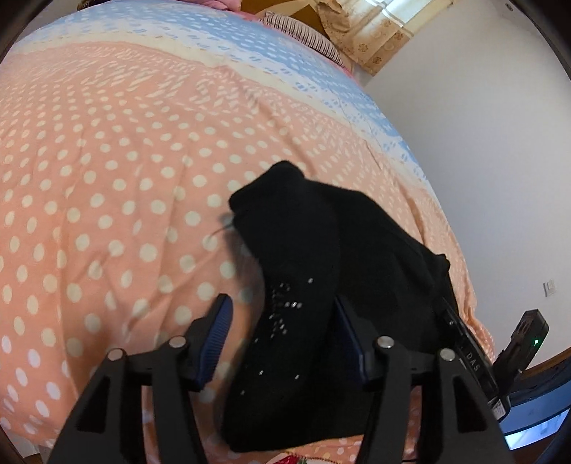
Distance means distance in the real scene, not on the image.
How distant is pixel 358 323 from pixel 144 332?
10.0 cm

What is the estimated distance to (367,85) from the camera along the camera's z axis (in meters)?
1.443

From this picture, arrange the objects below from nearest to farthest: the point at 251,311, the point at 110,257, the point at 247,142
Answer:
1. the point at 110,257
2. the point at 251,311
3. the point at 247,142

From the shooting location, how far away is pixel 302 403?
8.9 cm

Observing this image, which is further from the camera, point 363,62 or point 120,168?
point 363,62

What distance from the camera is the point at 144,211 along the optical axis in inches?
4.32

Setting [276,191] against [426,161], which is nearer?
[276,191]

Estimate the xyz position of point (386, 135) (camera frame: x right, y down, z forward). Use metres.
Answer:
(0.297, -0.286, 0.565)

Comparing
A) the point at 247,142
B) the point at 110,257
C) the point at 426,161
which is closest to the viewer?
the point at 110,257

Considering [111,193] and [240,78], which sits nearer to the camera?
[111,193]

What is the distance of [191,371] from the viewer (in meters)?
0.060

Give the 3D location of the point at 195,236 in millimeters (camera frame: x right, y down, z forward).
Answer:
(-52, 2, 121)

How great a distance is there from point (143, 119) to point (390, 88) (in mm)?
1828

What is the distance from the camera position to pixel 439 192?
1.108 meters

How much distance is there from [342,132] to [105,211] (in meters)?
0.336

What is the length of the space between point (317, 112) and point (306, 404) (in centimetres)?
37.1

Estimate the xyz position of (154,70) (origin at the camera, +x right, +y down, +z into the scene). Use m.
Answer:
(-0.150, -0.191, 0.176)

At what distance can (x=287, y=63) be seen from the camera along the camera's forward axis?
0.437 m

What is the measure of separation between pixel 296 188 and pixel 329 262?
0.047 m

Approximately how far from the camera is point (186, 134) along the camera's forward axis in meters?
0.153

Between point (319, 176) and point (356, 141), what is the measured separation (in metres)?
0.205

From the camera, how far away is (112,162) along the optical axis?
0.111 metres

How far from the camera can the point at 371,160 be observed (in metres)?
0.334
